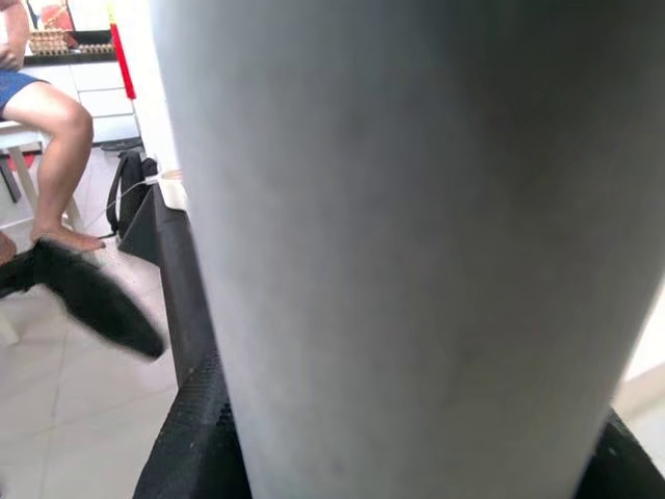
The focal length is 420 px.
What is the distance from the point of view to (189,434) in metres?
0.061

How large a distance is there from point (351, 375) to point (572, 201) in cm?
3.2

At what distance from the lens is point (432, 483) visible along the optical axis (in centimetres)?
5.9

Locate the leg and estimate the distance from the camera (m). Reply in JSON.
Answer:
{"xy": [415, 238], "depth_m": 0.047}

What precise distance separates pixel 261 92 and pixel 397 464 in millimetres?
51

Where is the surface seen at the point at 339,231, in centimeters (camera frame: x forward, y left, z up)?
(4.8, 0.0, 0.1)

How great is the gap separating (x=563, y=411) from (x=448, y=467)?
0.017m

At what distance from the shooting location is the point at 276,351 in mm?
56

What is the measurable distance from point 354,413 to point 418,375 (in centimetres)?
1.0

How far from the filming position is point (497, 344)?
0.050 meters

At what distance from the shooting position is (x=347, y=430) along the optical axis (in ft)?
0.186

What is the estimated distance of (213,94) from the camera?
1.87 inches

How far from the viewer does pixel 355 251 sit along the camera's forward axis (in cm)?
4.8

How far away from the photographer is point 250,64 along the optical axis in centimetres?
4.4

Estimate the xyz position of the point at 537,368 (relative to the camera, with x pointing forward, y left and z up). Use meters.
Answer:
(0.052, -0.025, -0.015)
